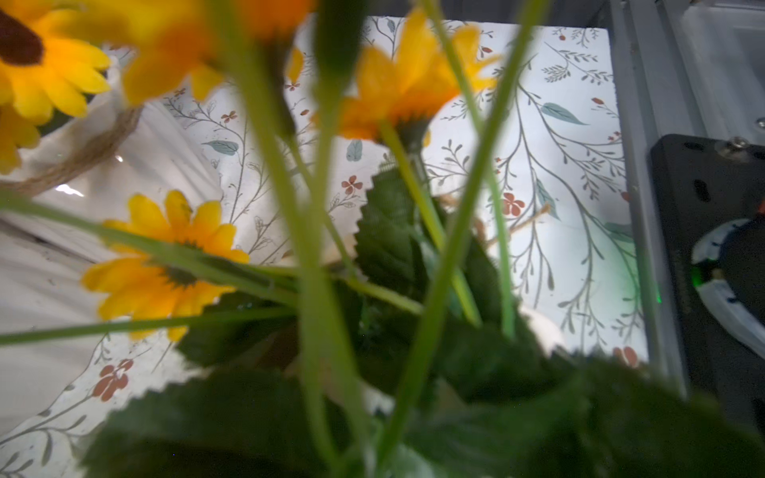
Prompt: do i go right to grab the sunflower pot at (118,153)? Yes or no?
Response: no

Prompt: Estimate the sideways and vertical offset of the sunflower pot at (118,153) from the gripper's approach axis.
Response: You'd move 116 mm to the left and 66 mm up.

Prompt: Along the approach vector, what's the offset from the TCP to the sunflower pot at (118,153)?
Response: I'd say 59 mm.

